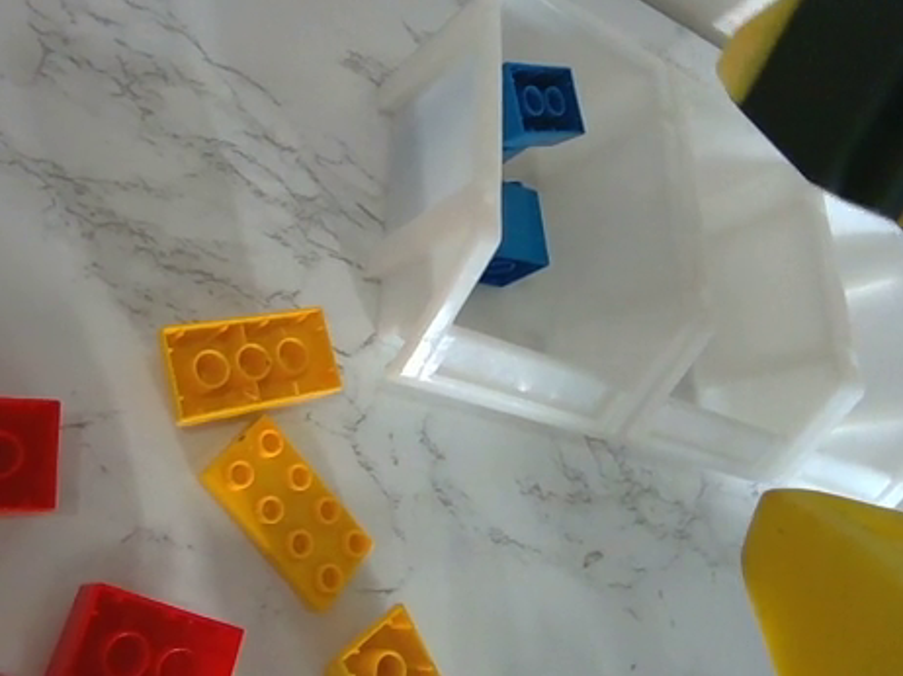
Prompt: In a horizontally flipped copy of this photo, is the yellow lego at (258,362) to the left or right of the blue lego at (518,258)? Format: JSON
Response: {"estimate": "right"}

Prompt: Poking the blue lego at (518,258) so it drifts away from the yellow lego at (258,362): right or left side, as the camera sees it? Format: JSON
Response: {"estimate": "left"}

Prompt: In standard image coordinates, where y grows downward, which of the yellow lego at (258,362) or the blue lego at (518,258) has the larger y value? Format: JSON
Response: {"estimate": "the yellow lego"}

